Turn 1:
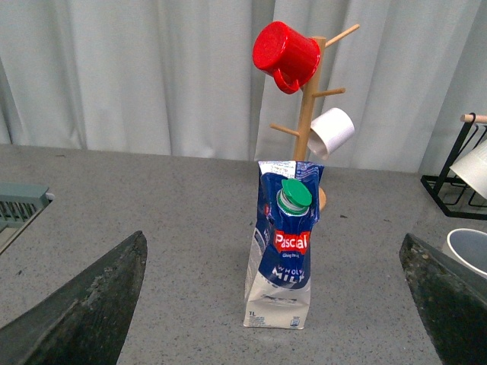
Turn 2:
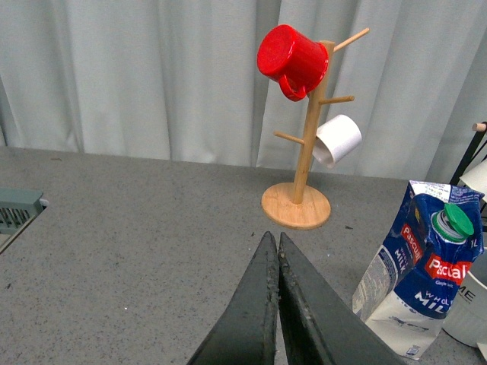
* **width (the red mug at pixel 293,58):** 2.6 inches
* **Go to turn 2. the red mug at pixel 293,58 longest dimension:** 3.7 inches
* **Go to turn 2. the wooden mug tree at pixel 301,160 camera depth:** 20.3 inches
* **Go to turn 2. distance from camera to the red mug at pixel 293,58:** 14.6 inches
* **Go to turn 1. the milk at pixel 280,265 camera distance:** 10.9 inches
